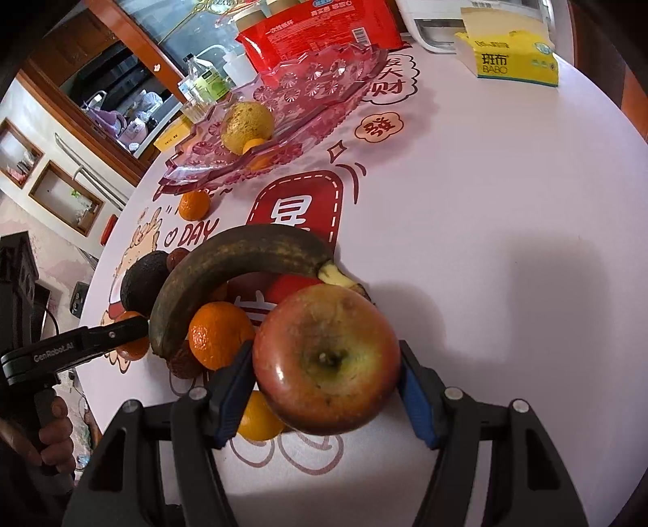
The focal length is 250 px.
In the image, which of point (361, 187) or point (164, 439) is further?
point (361, 187)

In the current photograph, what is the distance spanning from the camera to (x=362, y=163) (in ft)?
0.632

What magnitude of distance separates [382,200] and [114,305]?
0.433 meters

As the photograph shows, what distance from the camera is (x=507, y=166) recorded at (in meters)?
0.137

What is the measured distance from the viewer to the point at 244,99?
28.2 centimetres

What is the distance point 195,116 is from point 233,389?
2.102 ft

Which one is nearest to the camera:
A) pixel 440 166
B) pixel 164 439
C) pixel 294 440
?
pixel 164 439

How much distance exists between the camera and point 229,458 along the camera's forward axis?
0.134m

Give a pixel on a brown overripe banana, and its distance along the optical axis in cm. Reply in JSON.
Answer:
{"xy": [226, 271], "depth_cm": 14.6}

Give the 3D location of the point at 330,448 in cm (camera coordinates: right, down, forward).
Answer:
(0.3, 9.5, 11.6)

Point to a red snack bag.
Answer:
(320, 31)

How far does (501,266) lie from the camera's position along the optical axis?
117 mm

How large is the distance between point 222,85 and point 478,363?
755mm

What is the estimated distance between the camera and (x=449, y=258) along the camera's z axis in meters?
0.133

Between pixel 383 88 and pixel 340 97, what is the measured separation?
0.591 feet

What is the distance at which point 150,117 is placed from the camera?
1.066 meters

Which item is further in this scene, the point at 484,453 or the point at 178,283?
the point at 178,283

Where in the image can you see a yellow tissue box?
[510, 59]

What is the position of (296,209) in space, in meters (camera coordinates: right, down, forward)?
(-0.024, -0.058, 0.200)

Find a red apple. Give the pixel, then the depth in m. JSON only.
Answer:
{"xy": [325, 358], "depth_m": 0.087}

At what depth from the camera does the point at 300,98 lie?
272 mm
